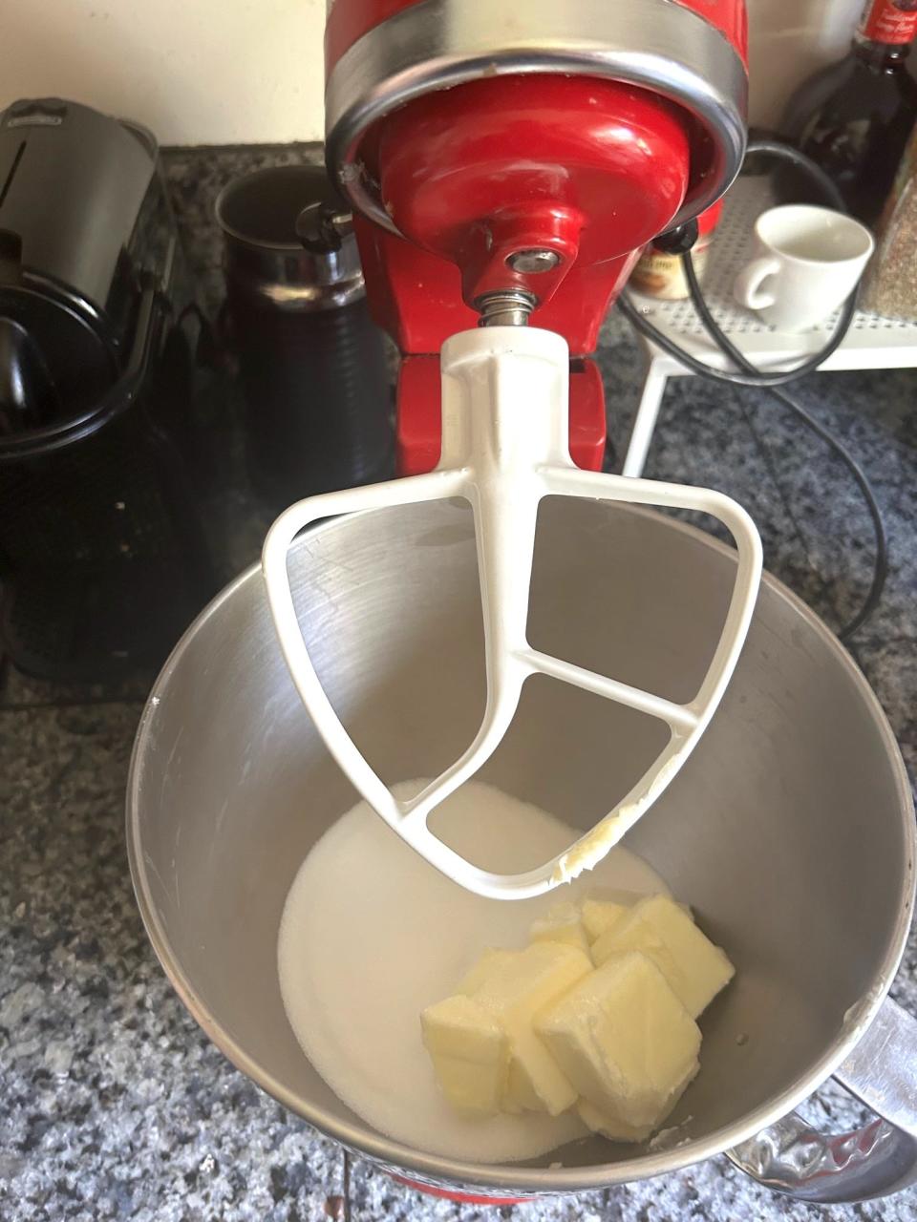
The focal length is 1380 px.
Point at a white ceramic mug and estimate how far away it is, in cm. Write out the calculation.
Location: (802, 264)
Endpoints: (754, 309), (854, 221)
Span in the image = √((854 − 754)² + (309 − 221)²) = 133 px
Physical span ≈ 5.9 cm
Depth = focal length × physical span / span in the image = 1380 × 5.9 / 133 = 61.2 cm
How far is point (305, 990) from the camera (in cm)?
55.3
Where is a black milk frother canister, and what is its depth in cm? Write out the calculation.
Location: (302, 336)
Endpoints: (273, 168), (329, 490)
Span in the image = √((329 − 273)² + (490 − 168)²) = 327 px
Physical span ≈ 14.9 cm
Depth = focal length × physical span / span in the image = 1380 × 14.9 / 327 = 62.9 cm
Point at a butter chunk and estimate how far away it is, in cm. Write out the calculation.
Location: (624, 1040)
Endpoints: (590, 973), (663, 1117)
Span in the image = √((663 − 590)² + (1117 − 973)²) = 161 px
Physical span ≈ 5.8 cm
Depth = focal length × physical span / span in the image = 1380 × 5.8 / 161 = 49.7 cm
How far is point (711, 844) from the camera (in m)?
0.57
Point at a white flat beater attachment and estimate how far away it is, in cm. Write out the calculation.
Location: (502, 507)
Endpoints: (502, 326), (522, 898)
Span in the image = √((522 − 502)² + (898 − 326)²) = 572 px
Physical span ≈ 18.3 cm
Depth = focal length × physical span / span in the image = 1380 × 18.3 / 572 = 44.2 cm
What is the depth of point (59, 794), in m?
0.61
